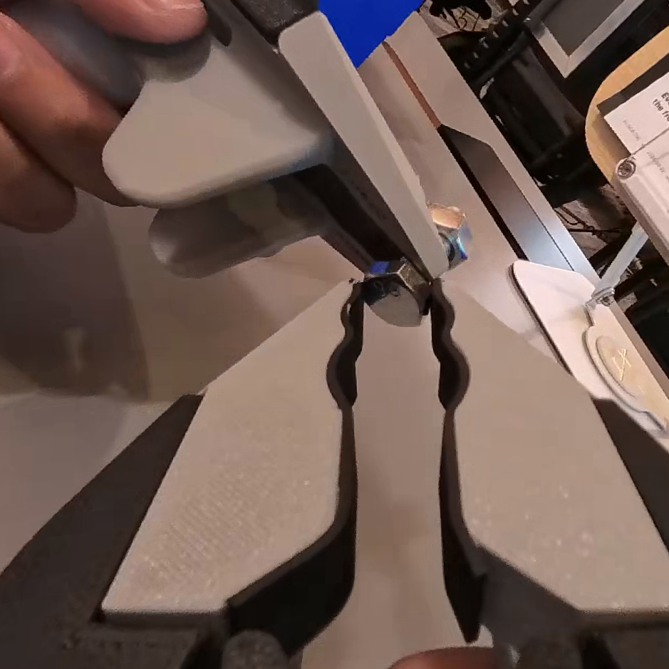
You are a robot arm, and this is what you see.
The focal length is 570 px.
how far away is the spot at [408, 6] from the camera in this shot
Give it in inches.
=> 16.5 inches
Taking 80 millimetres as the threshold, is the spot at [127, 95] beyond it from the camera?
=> yep
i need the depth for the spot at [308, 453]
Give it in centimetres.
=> 8.5 centimetres
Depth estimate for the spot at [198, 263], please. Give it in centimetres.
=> 16.6 centimetres
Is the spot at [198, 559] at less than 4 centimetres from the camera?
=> nope
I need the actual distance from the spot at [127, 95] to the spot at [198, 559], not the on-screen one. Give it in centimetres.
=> 12.5 centimetres
